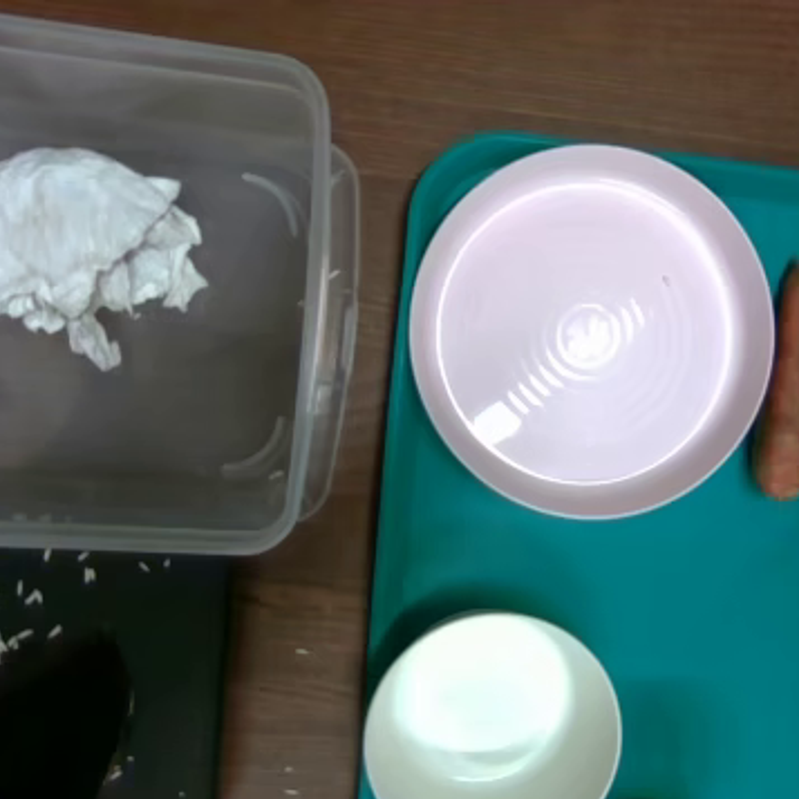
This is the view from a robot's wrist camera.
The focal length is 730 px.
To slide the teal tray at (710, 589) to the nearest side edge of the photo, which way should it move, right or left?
Right
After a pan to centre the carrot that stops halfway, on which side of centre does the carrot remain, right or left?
Right
